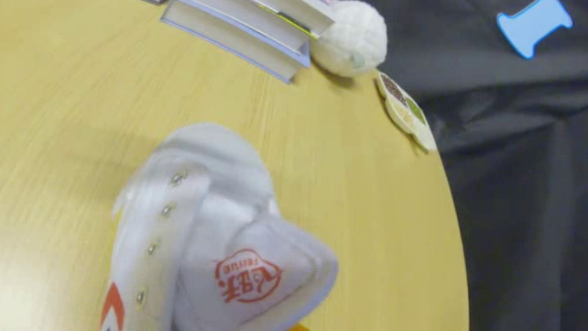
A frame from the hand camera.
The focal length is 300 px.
Input: Say the depth of the white plush ball located at (352, 38). Answer in m. Round it. Just the number.
Output: 0.35
Input: Does point (75, 323) or point (245, 31) sit farther from the camera?
Output: point (245, 31)
Input: how far away is point (260, 28) from the camera in this shot
Answer in m. Round it. Just the number.
Output: 0.28
Input: How far is point (75, 323) located from the white plush ball located at (352, 38) (m)? Round it. Just the number.
Output: 0.41
Input: Please tell me whether point (350, 9) or point (45, 22) is farther from the camera.
Output: point (350, 9)
Input: Need depth of point (240, 86) from the camera. Answer in m. Round it. Just the number.
Output: 0.27
Input: Estimate depth: point (108, 120). Answer in m. Round it. Just the number.
Output: 0.16
Input: Point (240, 86) to point (108, 120), how far (m)? Round it. Just the number.
Output: 0.14
